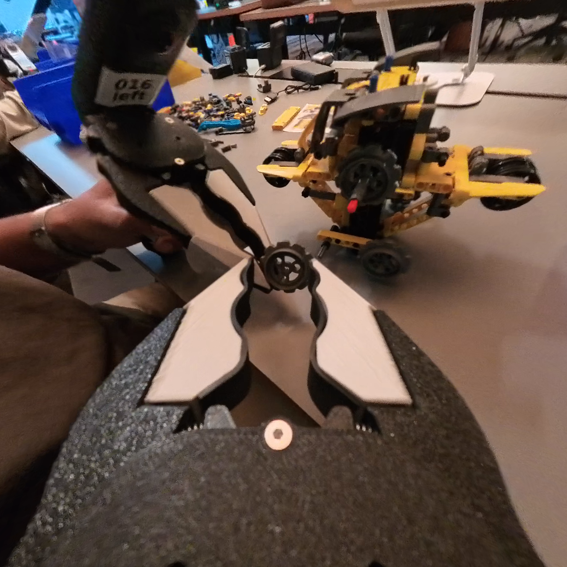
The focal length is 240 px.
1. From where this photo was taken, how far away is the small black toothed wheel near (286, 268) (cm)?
16.9
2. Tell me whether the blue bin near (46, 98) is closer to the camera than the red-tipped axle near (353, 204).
Nope
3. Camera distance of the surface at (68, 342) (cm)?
19.4
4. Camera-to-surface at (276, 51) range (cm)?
69.9
